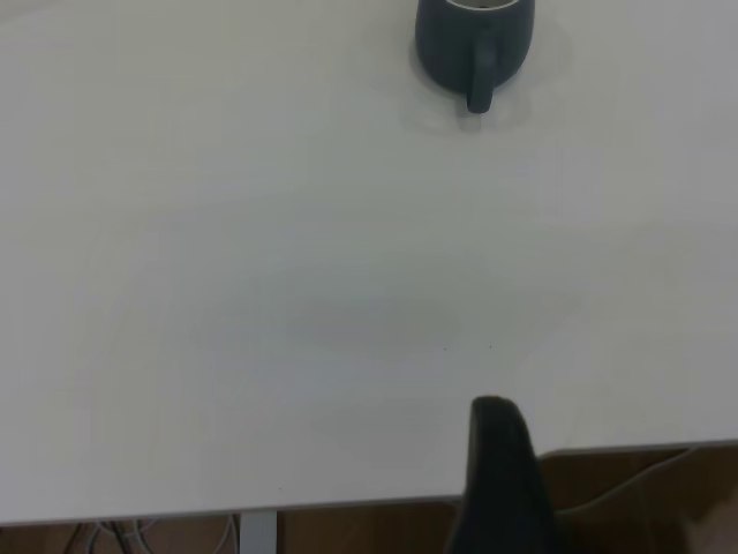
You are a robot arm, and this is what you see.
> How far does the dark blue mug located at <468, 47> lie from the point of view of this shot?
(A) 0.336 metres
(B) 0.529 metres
B
